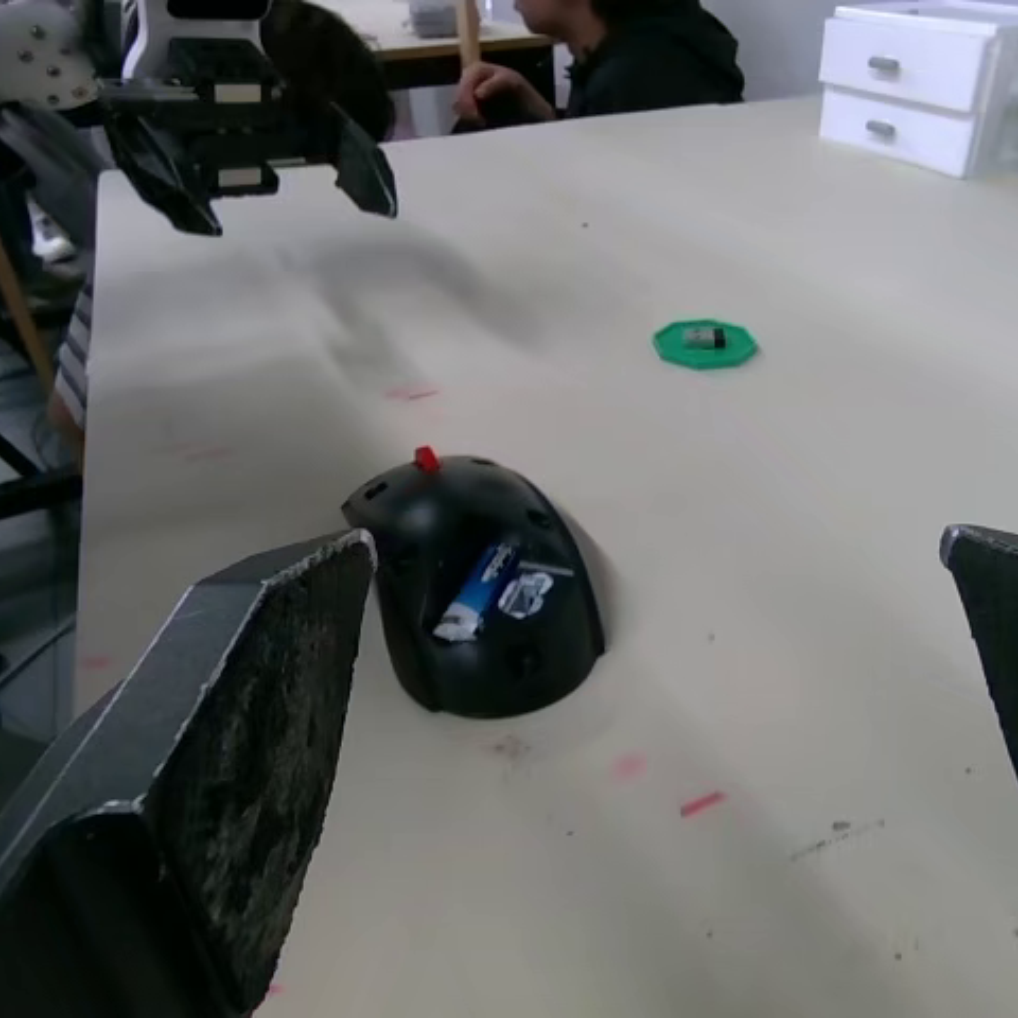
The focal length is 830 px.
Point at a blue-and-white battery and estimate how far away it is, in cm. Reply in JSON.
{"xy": [463, 620], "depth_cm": 21.6}
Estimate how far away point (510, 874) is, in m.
0.185
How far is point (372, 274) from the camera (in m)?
0.497
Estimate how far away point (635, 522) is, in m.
0.291
